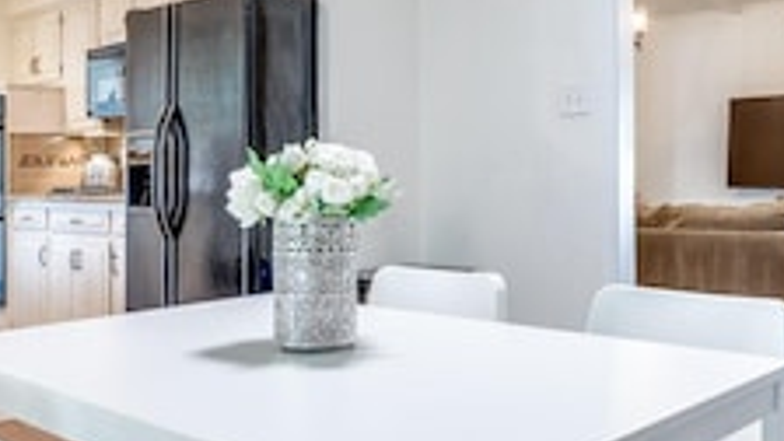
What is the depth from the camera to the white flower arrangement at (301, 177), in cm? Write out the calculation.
Edges: (227, 191), (393, 183)
Physical size parallel to the image plane ~ 27.3 cm
Size in pixels = sqrt((393 - 227)**2 + (191 - 183)**2) = 166 px
Focal length ~ 900 px
Depth = focal length * physical size / size in pixels = 900 * 27.3 / 166 = 148.0 cm
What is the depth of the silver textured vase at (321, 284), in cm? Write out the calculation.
Edges: (315, 215), (315, 353)
Physical size parallel to the image plane ~ 22.9 cm
Size in pixels = 353 - 215 = 138 px
Depth = focal length * physical size / size in pixels = 900 * 22.9 / 138 = 149.3 cm
